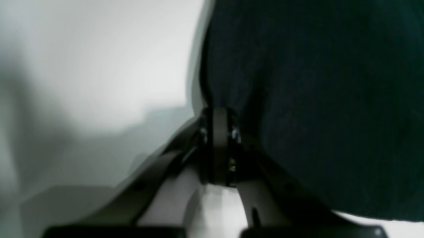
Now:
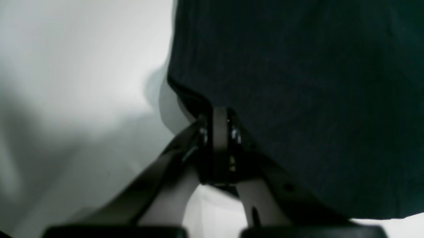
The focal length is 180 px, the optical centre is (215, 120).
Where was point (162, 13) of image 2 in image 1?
out of view
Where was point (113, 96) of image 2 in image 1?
[110, 84]
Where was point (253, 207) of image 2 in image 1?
on the gripper
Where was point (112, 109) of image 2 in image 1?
[106, 102]
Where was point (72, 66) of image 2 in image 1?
[58, 34]
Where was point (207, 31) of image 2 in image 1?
[250, 18]
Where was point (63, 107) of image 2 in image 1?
[36, 89]
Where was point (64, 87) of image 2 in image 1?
[42, 60]
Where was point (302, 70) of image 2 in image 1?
[361, 88]
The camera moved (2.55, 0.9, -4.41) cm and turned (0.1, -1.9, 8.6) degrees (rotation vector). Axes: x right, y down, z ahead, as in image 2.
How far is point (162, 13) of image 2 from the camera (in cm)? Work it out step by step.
In image 1: out of view, so can't triangulate
Depth by eye ≈ 18.0 cm
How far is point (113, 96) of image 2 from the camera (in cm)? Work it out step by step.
In image 1: (110, 84)
Lens distortion: small
With the camera's turn undone = (110, 84) rotated by (-0.1, 1.9, -8.6) degrees = (114, 100)
Shift in y = 100 − 96 = 4 px, too small to triangulate
Depth by eye ≈ 16.2 cm
